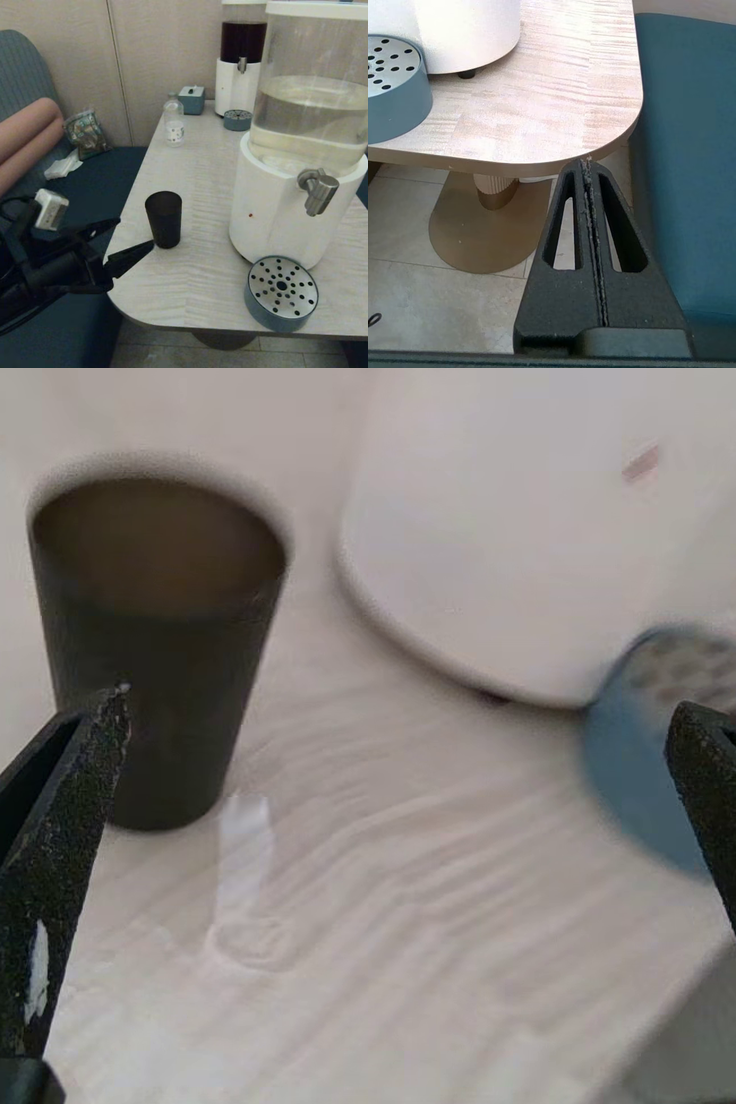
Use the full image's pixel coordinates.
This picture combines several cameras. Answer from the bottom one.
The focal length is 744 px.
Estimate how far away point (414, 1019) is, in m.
0.261
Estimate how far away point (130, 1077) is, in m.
0.226
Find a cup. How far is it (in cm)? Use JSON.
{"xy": [156, 644], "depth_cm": 21.2}
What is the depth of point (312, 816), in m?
0.314
